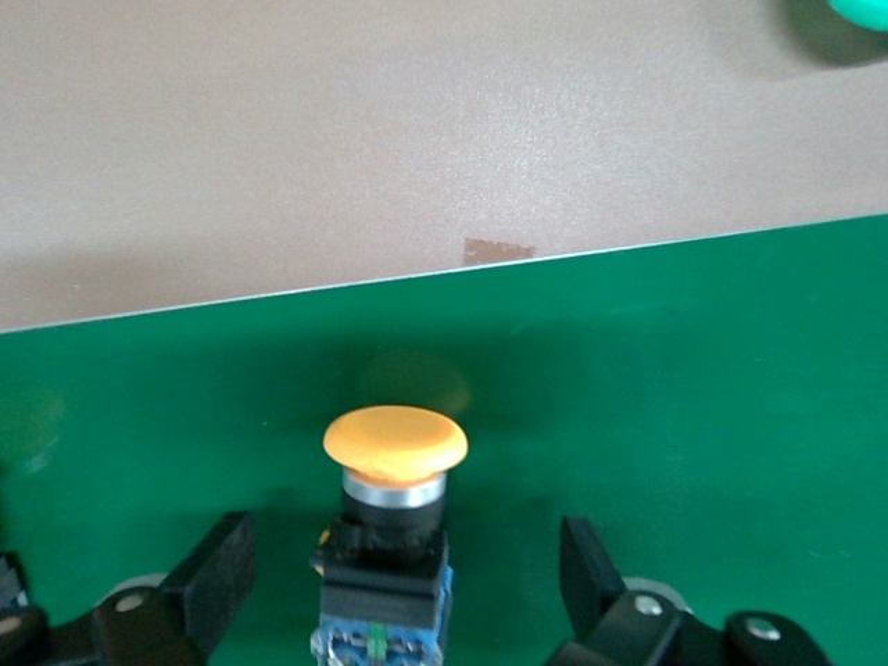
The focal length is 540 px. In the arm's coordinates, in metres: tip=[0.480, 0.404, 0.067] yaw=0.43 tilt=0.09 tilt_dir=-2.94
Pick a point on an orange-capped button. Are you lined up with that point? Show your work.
Orange-capped button: at (394, 441)
Going straight down, the gripper lands at: (412, 530)
Offset right in the picture ≈ -0.003 m
Offset up in the picture ≈ 0.031 m
Picture right, in the arm's axes = (cos(yaw), sin(yaw)) = (cos(0.43), sin(0.43)) = (0.909, 0.417)
Picture up, in the arm's axes = (-sin(yaw), cos(yaw)) = (-0.417, 0.909)
Move = offset right · picture right + offset up · picture up = -0.003 · (0.909, 0.417) + 0.031 · (-0.417, 0.909) = (-0.016, 0.027) m
Target = tip + move = (0.480, 0.404) + (-0.016, 0.027) = (0.464, 0.431) m
Length of the move = √((-0.016)² + 0.027²) = 0.031 m
Lined up (within 0.02 m)? 0.031 ≥ 0.02, so no
